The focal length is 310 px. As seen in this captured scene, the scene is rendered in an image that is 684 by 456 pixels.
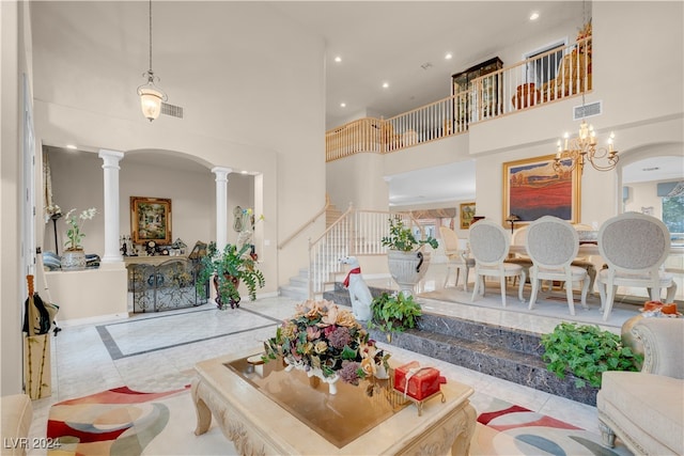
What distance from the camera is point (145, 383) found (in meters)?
2.57

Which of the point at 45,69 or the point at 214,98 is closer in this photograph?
the point at 45,69

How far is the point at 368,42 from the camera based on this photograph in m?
7.80

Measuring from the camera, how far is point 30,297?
238 centimetres

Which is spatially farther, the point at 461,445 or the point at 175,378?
the point at 175,378

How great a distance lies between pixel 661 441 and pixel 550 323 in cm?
188

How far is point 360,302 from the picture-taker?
354cm

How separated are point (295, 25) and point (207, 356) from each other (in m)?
7.07

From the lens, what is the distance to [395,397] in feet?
4.97

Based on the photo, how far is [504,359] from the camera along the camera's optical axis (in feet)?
8.68

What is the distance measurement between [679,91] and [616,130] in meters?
0.82

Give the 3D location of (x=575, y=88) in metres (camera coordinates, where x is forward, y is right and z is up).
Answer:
(5.55, 4.20, 2.52)

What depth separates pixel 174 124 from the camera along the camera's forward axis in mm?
5195

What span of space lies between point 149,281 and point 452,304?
16.5 ft

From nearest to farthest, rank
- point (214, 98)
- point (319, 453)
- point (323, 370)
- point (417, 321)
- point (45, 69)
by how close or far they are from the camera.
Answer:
point (319, 453)
point (323, 370)
point (417, 321)
point (45, 69)
point (214, 98)

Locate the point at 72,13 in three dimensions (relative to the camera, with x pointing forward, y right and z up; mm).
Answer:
(4418, -3861, 3073)

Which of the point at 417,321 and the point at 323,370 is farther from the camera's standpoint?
the point at 417,321

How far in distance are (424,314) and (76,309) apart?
4653 millimetres

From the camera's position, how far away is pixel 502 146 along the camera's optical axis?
626 centimetres

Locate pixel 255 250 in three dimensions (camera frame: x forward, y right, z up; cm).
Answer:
(617, -172, -45)

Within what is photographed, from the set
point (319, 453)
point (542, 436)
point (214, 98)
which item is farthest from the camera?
point (214, 98)

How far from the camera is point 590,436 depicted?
1852mm

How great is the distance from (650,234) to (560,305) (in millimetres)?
1295
